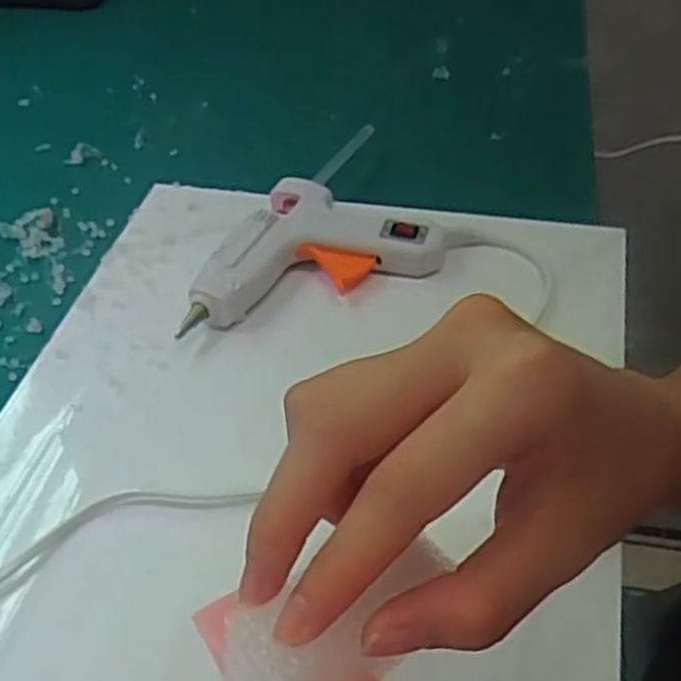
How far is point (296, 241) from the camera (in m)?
0.446
